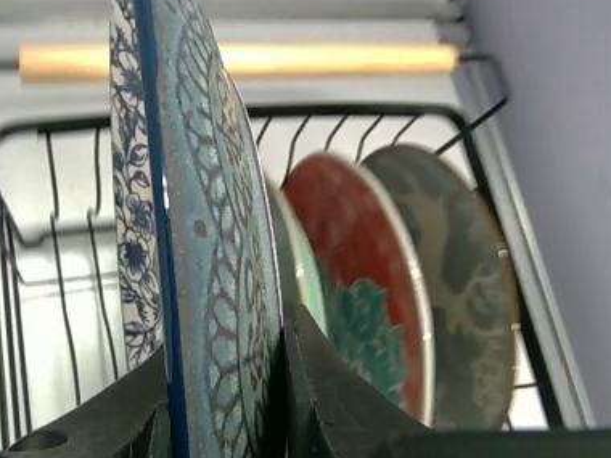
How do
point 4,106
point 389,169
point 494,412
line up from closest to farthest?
point 494,412, point 389,169, point 4,106

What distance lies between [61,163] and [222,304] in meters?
0.43

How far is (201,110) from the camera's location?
104mm

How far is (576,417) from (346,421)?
583 mm

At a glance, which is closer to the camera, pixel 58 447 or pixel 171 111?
pixel 58 447

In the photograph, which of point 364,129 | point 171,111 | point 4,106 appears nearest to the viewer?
point 171,111

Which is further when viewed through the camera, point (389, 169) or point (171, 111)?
point (389, 169)

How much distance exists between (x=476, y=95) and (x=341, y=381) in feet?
2.05

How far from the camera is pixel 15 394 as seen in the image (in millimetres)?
409

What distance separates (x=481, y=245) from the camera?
1.117 feet

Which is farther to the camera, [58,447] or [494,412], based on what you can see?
[494,412]

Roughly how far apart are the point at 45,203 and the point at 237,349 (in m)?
0.42

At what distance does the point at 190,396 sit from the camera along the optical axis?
86 mm

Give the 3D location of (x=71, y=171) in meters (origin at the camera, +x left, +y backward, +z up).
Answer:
(0.182, -0.484, 0.045)

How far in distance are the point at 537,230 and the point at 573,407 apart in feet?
0.56

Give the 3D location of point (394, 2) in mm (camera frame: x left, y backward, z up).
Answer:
(-91, -660, 233)

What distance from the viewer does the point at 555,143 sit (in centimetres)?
61.9

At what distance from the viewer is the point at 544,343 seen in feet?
1.98

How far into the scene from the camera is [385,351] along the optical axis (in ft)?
1.21

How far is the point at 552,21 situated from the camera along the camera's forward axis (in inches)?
23.78

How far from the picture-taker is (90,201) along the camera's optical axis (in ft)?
1.58

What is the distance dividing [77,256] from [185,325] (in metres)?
0.41

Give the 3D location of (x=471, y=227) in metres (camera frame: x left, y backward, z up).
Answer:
(-0.090, -0.349, 0.001)
